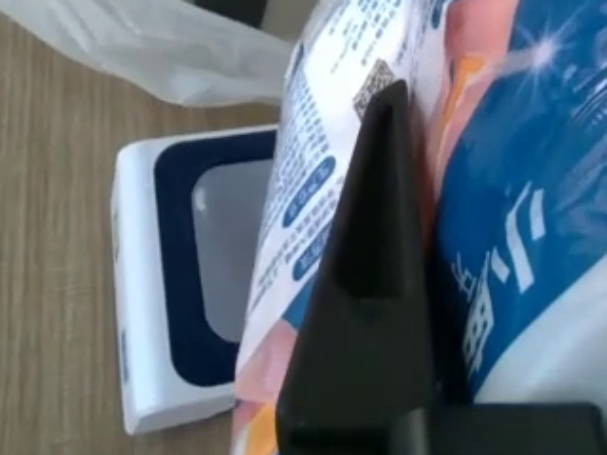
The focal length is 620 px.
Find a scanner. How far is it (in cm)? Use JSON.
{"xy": [200, 277], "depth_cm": 19.8}
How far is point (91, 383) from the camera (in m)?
0.222
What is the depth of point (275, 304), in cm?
12.5
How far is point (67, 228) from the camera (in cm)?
24.5
